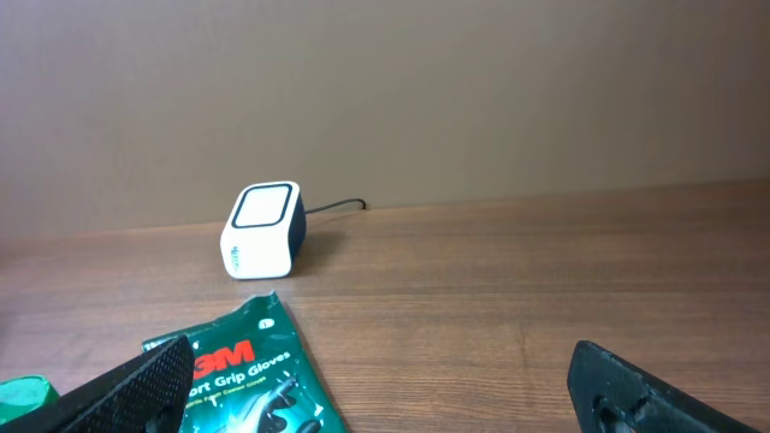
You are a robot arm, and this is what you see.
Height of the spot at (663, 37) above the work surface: 20.9 centimetres
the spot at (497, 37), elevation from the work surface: 23.6 centimetres
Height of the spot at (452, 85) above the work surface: 18.1 centimetres
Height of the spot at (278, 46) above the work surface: 26.4 centimetres
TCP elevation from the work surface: 19.1 centimetres
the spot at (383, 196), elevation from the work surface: 2.0 centimetres
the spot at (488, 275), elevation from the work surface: 0.0 centimetres
